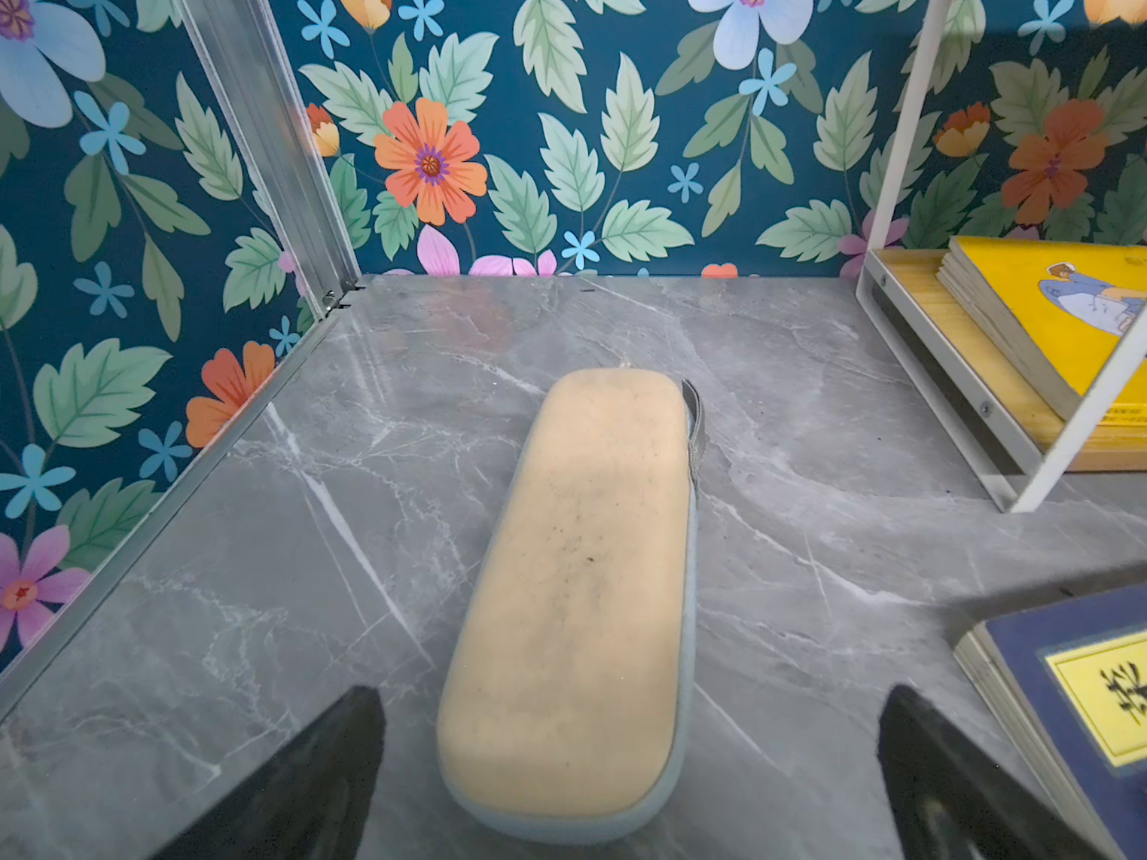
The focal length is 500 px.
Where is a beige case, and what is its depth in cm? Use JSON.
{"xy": [574, 580], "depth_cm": 16.3}
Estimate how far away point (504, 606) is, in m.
0.158
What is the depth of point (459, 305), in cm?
38.4
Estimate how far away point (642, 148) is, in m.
0.398
